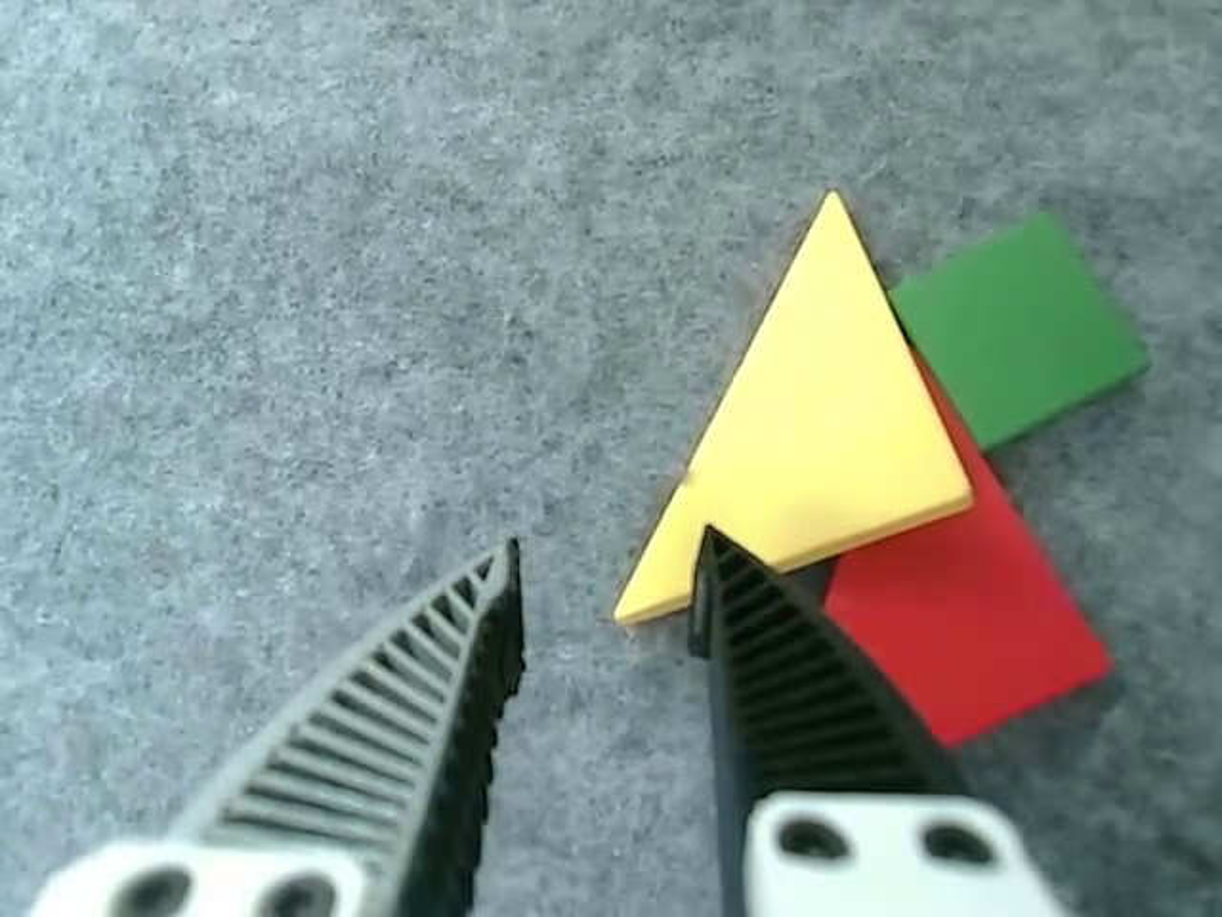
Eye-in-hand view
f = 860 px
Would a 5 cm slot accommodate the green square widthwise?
Yes.
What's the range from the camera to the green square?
It's about 16.2 cm away.
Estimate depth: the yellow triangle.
The depth is 15.8 cm.
